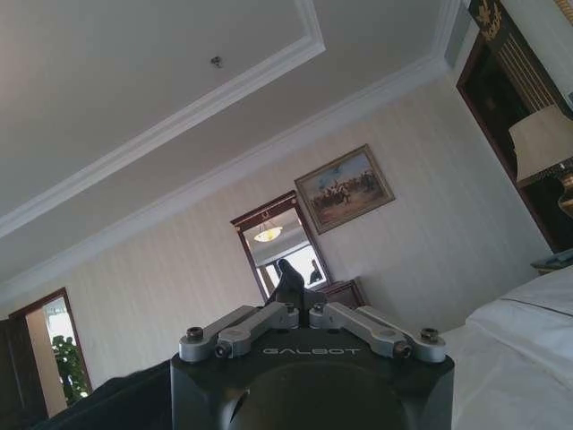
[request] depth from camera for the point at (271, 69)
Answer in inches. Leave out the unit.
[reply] 105.2
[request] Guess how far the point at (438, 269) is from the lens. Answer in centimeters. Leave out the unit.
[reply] 310.9
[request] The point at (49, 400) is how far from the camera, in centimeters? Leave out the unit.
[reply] 424.0
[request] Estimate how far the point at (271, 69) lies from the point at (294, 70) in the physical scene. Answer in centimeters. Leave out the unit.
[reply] 17.3
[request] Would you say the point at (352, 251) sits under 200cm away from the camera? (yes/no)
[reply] no
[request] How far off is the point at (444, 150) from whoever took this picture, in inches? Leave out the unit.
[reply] 126.1
